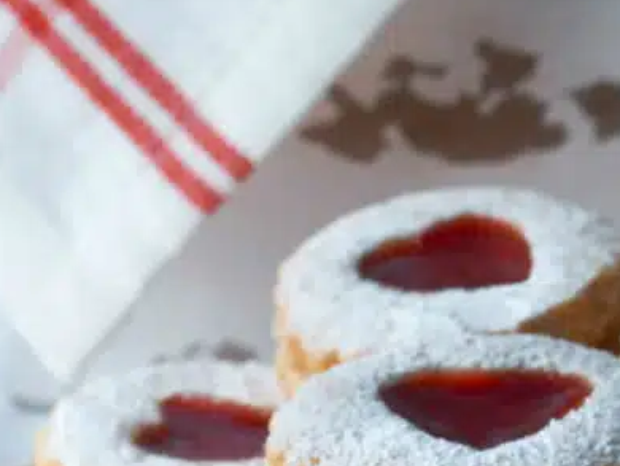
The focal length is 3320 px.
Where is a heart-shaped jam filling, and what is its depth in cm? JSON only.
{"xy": [485, 403], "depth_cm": 45.9}
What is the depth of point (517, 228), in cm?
50.9
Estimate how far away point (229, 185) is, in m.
0.550
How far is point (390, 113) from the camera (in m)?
0.562
